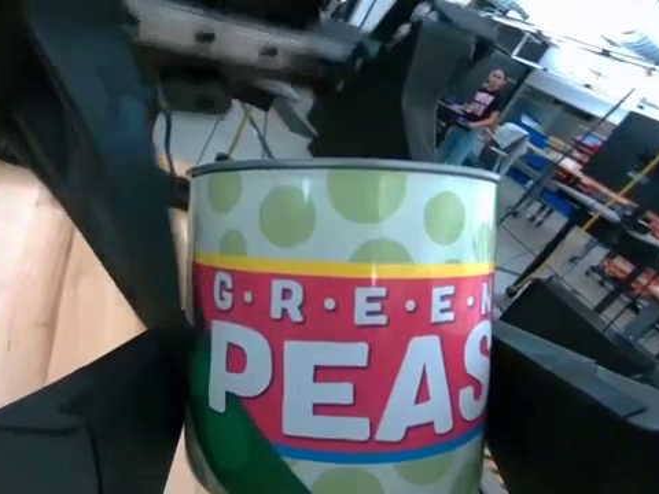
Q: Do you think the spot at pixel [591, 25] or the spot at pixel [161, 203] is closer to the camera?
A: The spot at pixel [161, 203]
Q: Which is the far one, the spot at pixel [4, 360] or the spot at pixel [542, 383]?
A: The spot at pixel [4, 360]
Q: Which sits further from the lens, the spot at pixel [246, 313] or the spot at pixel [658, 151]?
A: The spot at pixel [658, 151]
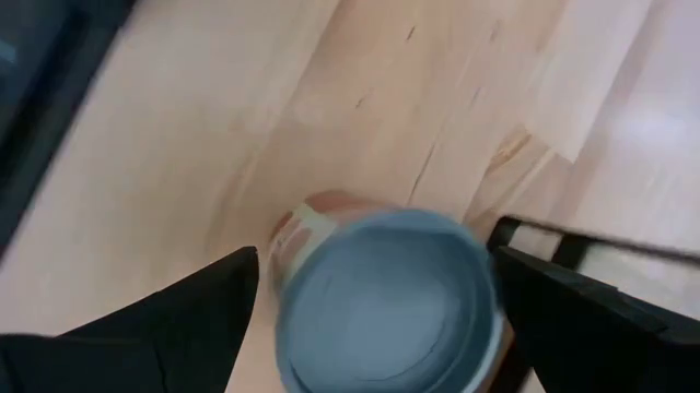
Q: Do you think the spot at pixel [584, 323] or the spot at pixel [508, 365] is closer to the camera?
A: The spot at pixel [584, 323]
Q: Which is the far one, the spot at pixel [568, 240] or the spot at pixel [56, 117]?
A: The spot at pixel [568, 240]
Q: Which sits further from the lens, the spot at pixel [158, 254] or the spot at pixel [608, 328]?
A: The spot at pixel [158, 254]
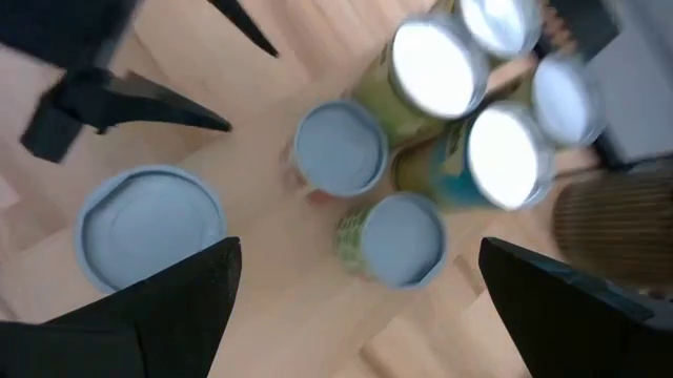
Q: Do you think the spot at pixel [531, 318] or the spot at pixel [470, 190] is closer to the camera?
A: The spot at pixel [531, 318]
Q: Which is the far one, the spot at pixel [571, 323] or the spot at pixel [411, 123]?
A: The spot at pixel [411, 123]
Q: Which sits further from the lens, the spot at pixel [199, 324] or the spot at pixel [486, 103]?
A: The spot at pixel [486, 103]
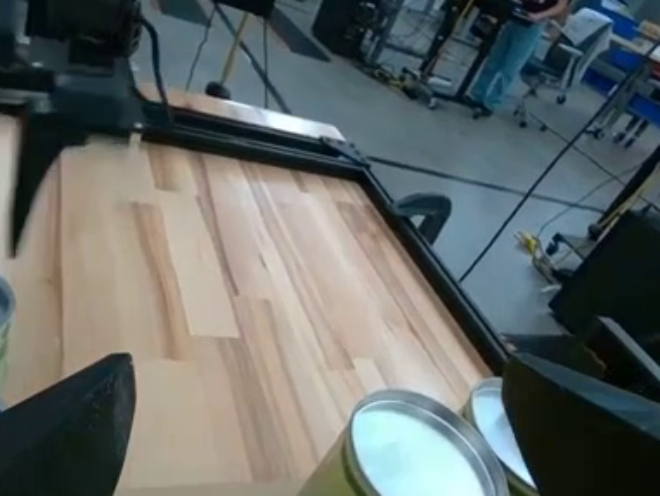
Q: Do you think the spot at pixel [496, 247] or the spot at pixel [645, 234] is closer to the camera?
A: The spot at pixel [645, 234]
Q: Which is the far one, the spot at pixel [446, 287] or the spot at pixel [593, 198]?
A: The spot at pixel [593, 198]
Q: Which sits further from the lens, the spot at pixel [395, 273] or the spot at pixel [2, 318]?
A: The spot at pixel [395, 273]
